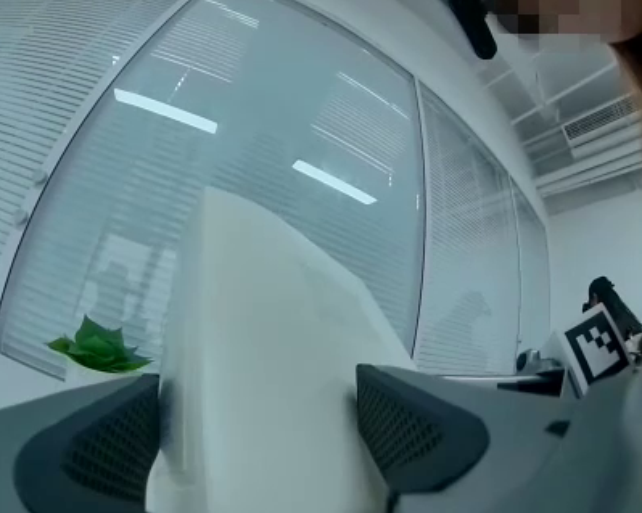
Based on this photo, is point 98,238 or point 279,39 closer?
point 98,238

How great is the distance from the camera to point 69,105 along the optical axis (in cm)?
29.9

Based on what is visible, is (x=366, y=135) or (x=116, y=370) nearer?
(x=116, y=370)

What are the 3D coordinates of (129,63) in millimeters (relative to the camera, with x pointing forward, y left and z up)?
(386, 456, 507)

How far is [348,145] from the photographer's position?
0.730m

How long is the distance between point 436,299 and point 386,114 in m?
0.697

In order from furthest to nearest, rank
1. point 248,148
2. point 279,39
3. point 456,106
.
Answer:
point 456,106 > point 279,39 > point 248,148

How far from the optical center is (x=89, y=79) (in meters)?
0.325

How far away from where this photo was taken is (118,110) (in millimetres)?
372

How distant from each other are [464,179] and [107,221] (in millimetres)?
1364

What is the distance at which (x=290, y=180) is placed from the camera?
0.599 m

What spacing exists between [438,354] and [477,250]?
1.695 feet

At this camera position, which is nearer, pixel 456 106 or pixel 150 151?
pixel 150 151

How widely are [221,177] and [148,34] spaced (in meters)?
0.515

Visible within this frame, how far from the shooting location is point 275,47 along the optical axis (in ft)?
2.113

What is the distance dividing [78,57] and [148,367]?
796 mm

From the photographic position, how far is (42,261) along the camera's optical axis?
0.873 ft

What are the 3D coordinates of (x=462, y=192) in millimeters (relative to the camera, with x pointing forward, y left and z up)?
(1068, -654, 281)

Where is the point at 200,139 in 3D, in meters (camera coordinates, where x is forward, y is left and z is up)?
(0.480, 0.270, 0.279)

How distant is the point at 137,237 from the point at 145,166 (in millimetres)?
160

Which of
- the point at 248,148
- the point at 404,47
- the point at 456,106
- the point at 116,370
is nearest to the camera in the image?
the point at 116,370

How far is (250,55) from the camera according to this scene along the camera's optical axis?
0.587m

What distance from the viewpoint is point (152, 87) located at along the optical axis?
421 mm
